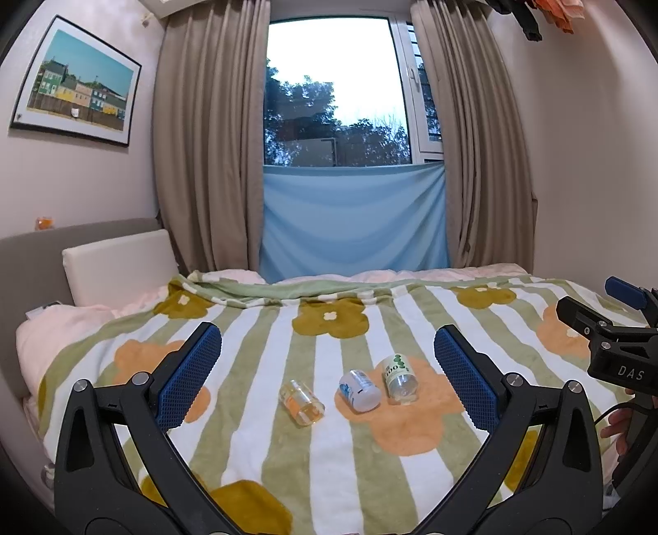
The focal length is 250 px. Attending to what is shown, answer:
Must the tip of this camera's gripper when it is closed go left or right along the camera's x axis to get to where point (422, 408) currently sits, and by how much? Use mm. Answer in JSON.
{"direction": "right", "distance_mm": 176}

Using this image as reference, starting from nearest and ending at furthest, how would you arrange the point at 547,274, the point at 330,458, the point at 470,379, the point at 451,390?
the point at 470,379
the point at 330,458
the point at 451,390
the point at 547,274

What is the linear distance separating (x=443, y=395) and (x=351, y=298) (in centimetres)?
51.8

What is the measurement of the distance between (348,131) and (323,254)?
71.9 cm

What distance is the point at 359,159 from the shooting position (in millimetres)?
1359

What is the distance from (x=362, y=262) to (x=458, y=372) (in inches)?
53.08

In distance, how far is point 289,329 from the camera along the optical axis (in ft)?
2.433

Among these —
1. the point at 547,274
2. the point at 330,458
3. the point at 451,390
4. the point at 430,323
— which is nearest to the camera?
the point at 330,458

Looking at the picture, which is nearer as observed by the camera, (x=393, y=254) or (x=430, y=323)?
(x=430, y=323)

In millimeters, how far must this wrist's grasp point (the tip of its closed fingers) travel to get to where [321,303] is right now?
773

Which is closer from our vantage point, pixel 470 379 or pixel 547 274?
pixel 470 379

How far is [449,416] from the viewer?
1.184 feet

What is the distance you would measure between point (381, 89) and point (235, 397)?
1608mm

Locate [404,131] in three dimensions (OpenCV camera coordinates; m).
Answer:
(0.432, -0.713, 1.323)

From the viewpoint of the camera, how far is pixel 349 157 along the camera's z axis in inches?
53.42

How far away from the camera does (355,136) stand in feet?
4.373

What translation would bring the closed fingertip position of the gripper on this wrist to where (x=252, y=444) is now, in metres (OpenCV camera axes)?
(-0.133, 0.291, 0.196)

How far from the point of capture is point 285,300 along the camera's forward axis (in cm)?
91.8

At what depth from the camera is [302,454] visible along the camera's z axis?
314mm

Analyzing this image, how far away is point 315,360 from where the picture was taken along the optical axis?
0.596m

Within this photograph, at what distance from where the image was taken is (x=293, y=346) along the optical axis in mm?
656

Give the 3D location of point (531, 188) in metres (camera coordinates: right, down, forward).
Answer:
(1.183, -0.380, 1.109)

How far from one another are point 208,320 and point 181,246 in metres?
0.642

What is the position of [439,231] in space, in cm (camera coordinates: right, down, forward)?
(63.2, -12.5, 138.1)

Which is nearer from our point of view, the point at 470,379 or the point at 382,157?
the point at 470,379

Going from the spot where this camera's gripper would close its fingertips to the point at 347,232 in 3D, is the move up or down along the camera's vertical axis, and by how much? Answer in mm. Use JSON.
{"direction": "up", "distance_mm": 149}

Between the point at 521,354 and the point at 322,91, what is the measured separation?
154.2 cm
